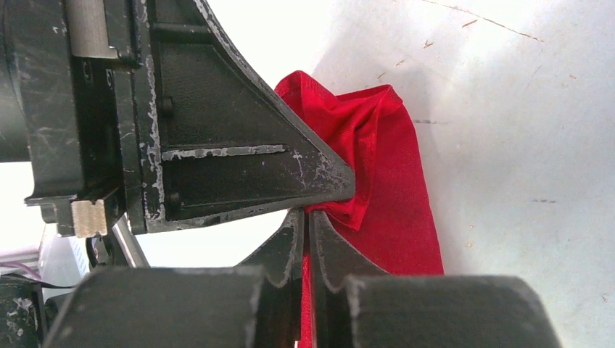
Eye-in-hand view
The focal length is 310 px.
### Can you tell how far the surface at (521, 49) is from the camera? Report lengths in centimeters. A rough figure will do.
13 cm

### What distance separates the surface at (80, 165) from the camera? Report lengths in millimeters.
78 mm

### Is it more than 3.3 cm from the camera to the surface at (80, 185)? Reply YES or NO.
YES

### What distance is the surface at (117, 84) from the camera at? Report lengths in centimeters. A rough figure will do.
9 cm

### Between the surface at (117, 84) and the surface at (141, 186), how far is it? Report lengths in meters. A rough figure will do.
0.03 m

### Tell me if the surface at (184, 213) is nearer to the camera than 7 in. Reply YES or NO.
YES

